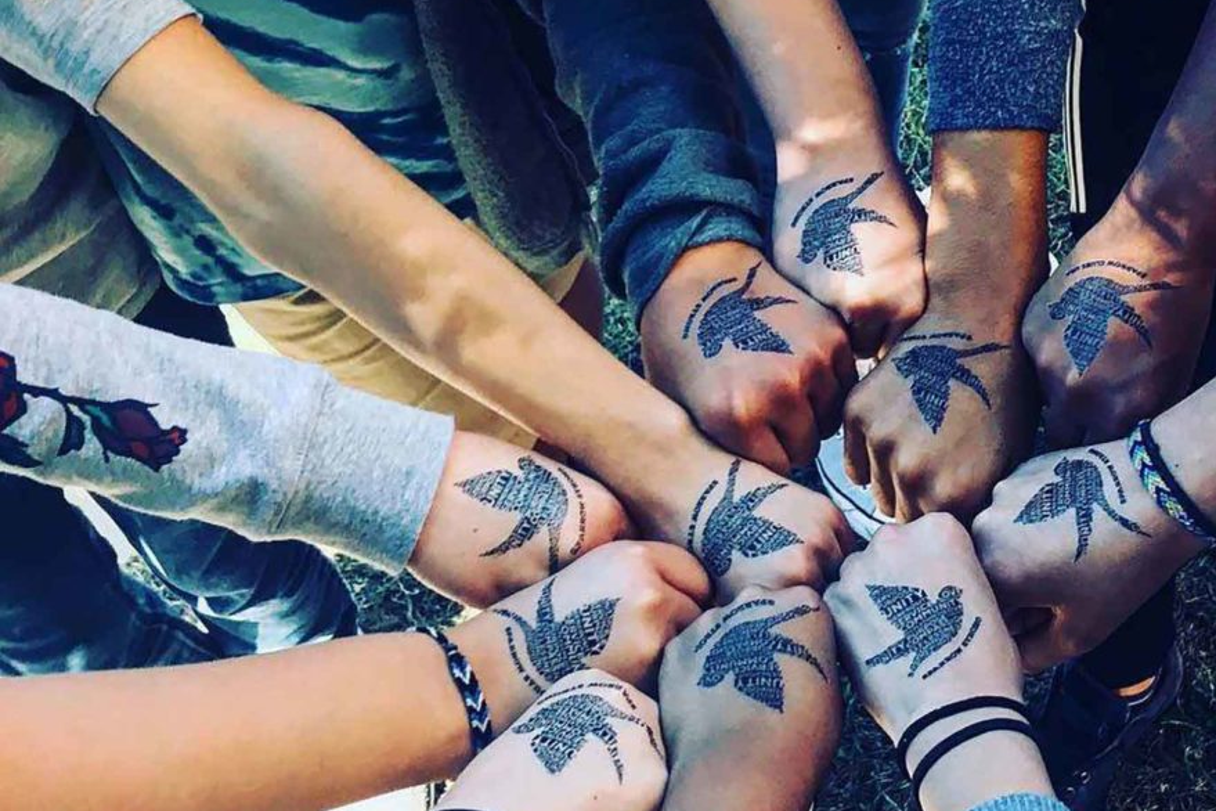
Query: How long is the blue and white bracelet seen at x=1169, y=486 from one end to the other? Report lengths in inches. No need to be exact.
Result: roughly 3 inches
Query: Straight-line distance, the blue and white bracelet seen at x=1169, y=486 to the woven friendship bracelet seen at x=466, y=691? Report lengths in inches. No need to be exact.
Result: roughly 15 inches
